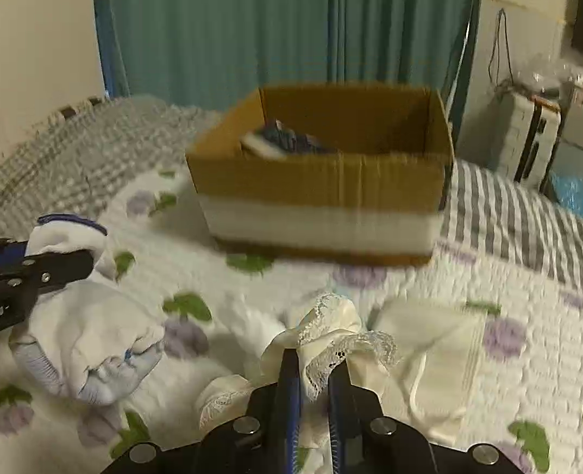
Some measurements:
Of the two, point (253, 97) and point (405, 315), the one nearest the camera is point (405, 315).
The scene depth at point (218, 103) is 135 centimeters.
Seen from the camera, point (347, 118) lies at a depth of 39 centimeters.
